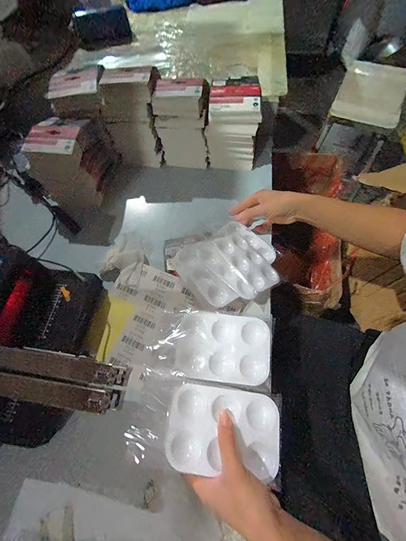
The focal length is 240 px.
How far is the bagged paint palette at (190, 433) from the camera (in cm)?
28.5
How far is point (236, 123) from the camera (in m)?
0.50
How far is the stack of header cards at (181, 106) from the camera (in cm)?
54.2
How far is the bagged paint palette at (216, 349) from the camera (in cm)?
34.1
